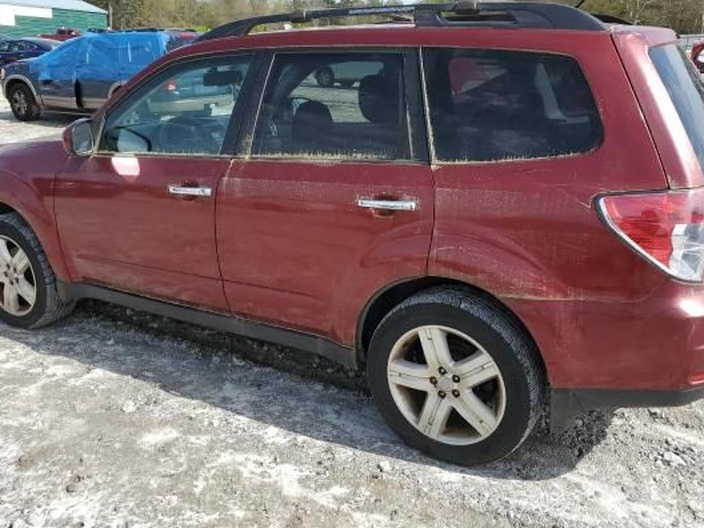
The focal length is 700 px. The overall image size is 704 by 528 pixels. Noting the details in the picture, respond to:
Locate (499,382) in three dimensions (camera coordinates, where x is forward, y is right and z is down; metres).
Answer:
(2.84, 0.60, 0.48)

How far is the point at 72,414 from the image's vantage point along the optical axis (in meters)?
3.45

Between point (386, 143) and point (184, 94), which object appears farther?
point (184, 94)

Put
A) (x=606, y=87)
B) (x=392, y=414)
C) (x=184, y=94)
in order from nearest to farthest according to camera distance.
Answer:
(x=606, y=87) < (x=392, y=414) < (x=184, y=94)

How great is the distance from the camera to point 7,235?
4311mm

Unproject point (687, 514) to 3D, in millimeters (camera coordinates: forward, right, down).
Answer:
(2731, 1304, 972)

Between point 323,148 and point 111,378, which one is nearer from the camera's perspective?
point 323,148

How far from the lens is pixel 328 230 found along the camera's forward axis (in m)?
3.09

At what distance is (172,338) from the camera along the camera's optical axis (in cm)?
440

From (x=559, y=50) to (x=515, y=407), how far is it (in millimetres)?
1405

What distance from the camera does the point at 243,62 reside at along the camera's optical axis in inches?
137

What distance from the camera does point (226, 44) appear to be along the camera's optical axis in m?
3.56

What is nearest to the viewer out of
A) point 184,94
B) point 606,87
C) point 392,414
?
point 606,87

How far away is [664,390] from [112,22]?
254 ft

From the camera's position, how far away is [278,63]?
3373 millimetres

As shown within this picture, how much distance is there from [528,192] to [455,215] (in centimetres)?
30

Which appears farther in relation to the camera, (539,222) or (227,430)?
(227,430)

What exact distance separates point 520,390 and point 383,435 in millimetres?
798

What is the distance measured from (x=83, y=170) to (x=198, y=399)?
1472 mm

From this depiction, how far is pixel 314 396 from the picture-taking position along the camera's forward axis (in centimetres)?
367

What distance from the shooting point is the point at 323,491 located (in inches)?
113

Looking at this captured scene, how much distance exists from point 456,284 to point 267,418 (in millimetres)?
1192

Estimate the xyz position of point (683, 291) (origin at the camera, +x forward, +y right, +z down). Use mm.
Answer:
(2497, 1183, 97)
